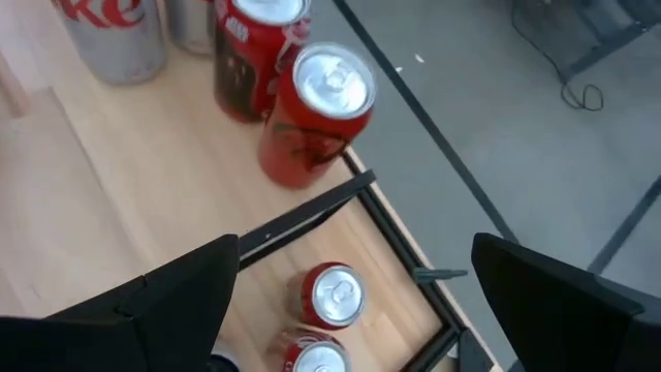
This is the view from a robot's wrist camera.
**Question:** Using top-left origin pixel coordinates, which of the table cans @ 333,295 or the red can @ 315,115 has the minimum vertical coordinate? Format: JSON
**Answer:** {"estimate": "the red can"}

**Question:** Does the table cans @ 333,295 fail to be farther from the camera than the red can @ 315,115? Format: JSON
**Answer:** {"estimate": "no"}

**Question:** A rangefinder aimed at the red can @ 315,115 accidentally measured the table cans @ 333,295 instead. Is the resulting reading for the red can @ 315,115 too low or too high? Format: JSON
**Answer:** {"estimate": "too high"}

